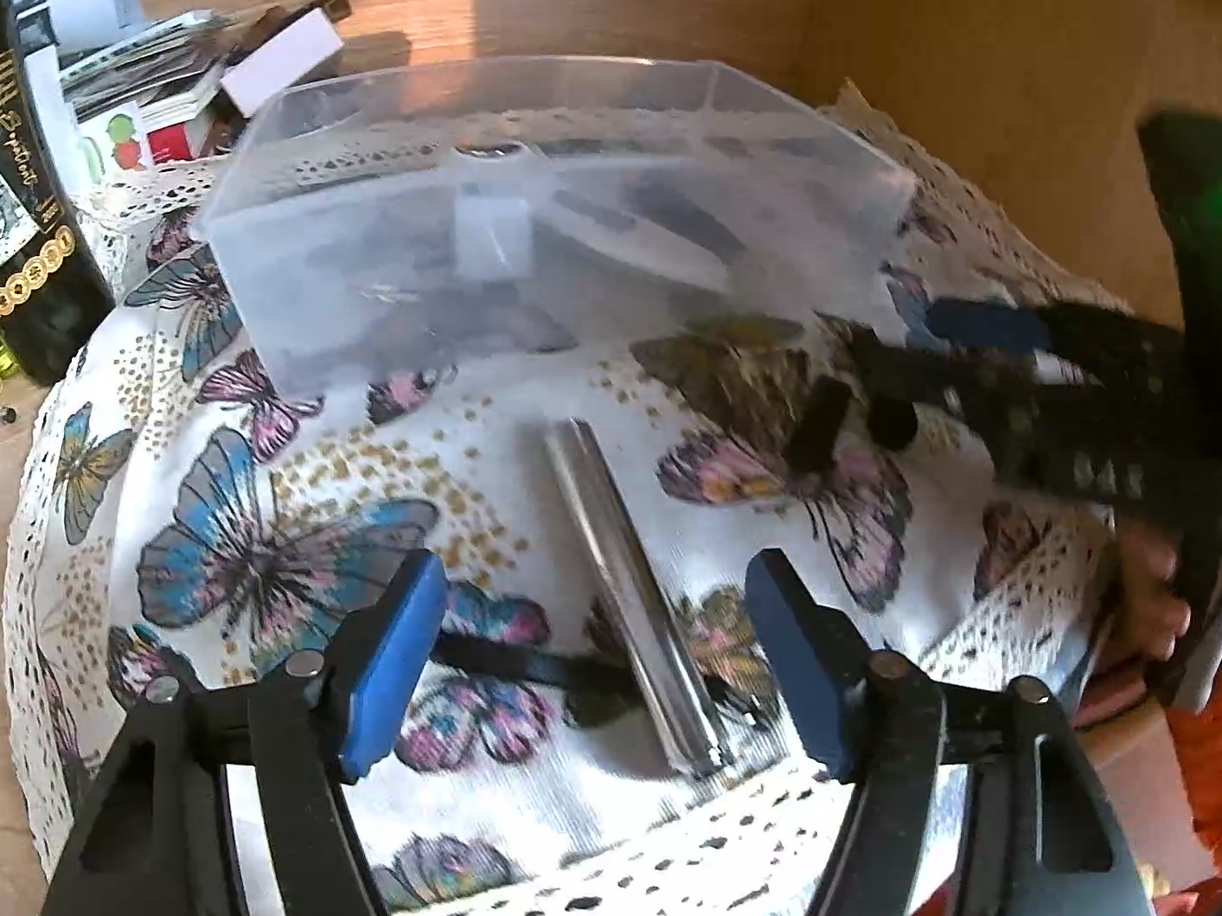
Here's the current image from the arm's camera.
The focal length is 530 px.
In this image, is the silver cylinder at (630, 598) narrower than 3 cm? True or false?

True

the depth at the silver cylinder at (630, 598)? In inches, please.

4.8 in

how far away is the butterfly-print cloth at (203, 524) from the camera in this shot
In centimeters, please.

12.5 cm

